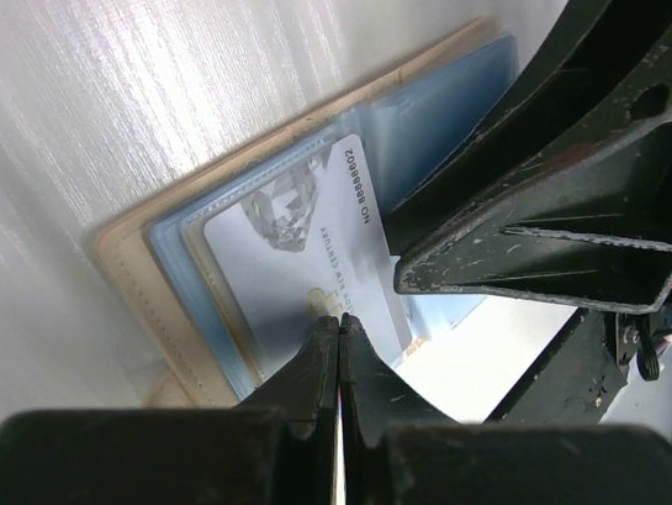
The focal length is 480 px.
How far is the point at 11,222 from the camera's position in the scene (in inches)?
3.88

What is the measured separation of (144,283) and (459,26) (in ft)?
0.44

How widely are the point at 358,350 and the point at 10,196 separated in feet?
0.26

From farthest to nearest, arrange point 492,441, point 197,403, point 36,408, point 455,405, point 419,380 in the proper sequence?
point 455,405 > point 419,380 > point 197,403 > point 36,408 > point 492,441

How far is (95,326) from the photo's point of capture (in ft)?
0.37

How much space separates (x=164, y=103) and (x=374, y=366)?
77 millimetres

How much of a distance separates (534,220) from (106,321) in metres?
0.12

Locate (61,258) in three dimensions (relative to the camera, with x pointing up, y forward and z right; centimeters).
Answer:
(-0.1, 10.6, -6.1)

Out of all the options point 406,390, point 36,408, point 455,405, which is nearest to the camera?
point 406,390

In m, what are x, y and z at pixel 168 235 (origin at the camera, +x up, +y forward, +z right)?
(0.004, 0.117, -0.041)

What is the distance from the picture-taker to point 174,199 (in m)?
0.12

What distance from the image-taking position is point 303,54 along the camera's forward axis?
0.437ft

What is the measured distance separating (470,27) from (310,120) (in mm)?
78

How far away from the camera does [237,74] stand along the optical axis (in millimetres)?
122

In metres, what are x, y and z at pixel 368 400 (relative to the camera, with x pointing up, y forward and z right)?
(-0.025, 0.082, 0.005)

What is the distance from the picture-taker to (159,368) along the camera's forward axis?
12.7cm

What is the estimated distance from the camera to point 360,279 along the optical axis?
159 millimetres

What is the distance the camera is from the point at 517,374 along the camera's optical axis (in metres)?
0.27

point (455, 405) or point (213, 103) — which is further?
point (455, 405)

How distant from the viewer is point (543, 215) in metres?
0.14

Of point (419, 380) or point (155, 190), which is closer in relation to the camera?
point (155, 190)

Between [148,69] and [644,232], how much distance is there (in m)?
0.14

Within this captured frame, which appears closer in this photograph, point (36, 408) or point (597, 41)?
point (36, 408)
